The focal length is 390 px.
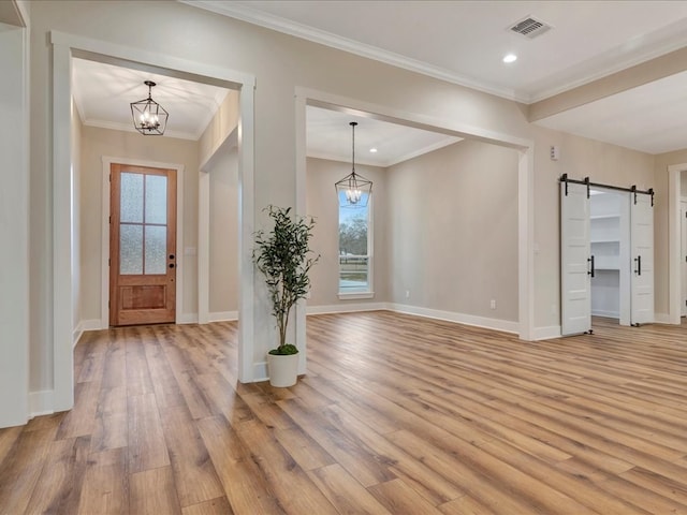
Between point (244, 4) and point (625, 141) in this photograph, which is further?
point (625, 141)

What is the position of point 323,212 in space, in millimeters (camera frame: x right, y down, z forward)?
(-401, -901, 7844)

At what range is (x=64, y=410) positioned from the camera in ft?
8.78

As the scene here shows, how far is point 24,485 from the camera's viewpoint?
181cm

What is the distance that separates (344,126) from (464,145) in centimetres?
212

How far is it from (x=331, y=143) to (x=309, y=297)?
297 cm

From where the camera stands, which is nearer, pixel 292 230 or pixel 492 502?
pixel 492 502

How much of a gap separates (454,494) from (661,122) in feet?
19.7

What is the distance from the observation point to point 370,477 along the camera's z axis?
1862 mm

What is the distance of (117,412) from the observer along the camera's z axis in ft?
8.83

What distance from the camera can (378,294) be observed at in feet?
27.6

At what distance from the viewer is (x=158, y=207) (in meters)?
6.37

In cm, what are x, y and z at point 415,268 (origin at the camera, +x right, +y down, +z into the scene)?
(144, 22, 769)

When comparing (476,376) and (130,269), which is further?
(130,269)

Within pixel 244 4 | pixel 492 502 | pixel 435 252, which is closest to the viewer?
pixel 492 502

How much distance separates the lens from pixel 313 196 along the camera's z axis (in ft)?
25.4

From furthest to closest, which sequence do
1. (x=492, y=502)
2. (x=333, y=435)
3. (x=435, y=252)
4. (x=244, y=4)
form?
(x=435, y=252), (x=244, y=4), (x=333, y=435), (x=492, y=502)

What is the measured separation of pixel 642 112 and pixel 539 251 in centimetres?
212

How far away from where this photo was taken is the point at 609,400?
294 cm

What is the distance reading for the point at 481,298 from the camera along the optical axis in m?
6.28

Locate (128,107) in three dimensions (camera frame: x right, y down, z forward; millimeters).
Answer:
(-2960, -2059, 5336)

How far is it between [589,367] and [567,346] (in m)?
1.07

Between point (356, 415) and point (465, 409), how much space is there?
78cm
